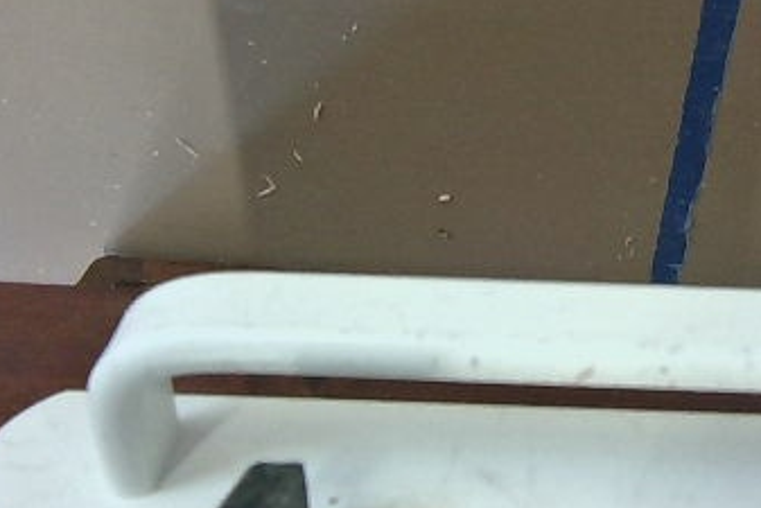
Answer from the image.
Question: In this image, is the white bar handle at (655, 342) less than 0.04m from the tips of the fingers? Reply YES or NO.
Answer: YES.

